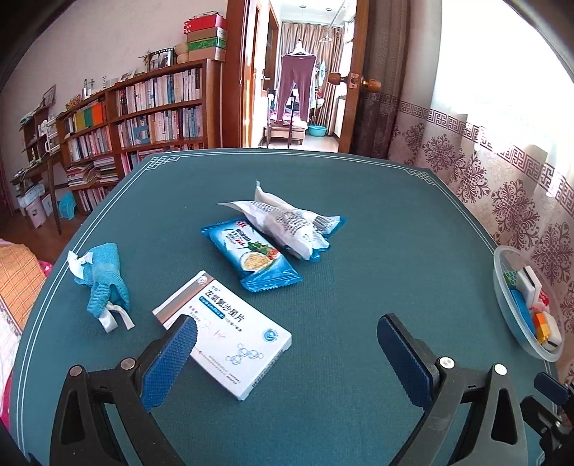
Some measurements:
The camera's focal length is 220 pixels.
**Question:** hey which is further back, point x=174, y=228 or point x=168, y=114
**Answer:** point x=168, y=114

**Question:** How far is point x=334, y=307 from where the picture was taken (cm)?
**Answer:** 19.9

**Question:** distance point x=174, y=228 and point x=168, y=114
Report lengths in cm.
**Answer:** 130.5

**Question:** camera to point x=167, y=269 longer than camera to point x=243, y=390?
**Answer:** yes

